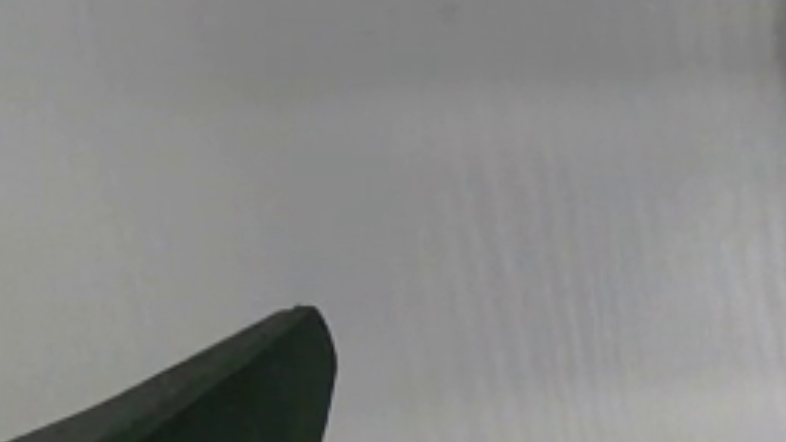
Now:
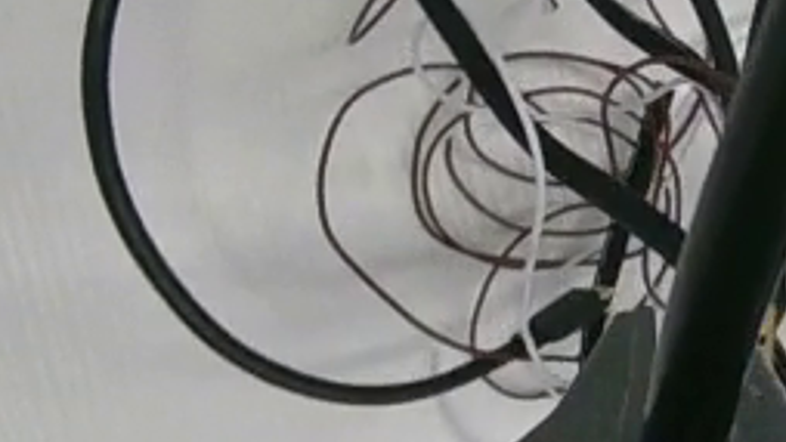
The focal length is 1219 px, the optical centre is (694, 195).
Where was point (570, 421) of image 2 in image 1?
on the gripper
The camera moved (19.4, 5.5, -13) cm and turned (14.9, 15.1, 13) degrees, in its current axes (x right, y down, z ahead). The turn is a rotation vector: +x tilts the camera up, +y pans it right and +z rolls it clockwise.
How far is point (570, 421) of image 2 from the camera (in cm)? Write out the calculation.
Same point in image 1: it moves with the camera, so can't triangulate
Estimated depth ≈ 10.5 cm
